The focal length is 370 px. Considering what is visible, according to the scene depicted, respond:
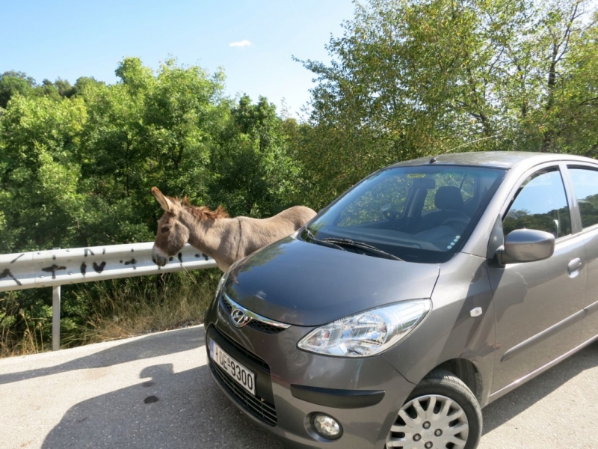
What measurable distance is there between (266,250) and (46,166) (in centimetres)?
899

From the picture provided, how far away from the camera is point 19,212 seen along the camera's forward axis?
9516mm

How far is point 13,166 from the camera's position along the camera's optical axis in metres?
10.6

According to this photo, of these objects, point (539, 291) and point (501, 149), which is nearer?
point (539, 291)

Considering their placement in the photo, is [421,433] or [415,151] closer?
[421,433]

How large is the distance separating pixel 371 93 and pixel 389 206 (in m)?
4.75

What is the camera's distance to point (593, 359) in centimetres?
363

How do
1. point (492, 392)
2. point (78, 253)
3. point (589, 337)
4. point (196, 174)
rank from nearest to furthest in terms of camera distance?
point (492, 392), point (589, 337), point (78, 253), point (196, 174)

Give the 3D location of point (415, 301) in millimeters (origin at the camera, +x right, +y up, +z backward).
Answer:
(635, -419, -2010)

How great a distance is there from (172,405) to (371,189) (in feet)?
8.11

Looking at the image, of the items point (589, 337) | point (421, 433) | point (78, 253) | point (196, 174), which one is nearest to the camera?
point (421, 433)

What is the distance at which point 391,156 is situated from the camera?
7.27 meters

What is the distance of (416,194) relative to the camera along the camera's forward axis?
3.17 meters

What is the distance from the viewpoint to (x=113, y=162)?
10820mm

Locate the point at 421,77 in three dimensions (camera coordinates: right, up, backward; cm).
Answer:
(226, 272, -681)

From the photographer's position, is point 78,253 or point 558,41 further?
point 558,41

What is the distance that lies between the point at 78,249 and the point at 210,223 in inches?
62.4

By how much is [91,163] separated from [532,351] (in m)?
11.8

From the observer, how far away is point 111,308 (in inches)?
219

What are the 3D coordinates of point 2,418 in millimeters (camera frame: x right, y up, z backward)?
(-2178, -1426, -2703)

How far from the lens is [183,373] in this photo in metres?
3.31

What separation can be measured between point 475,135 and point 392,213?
5611 mm

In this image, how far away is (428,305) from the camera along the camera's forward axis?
2006mm
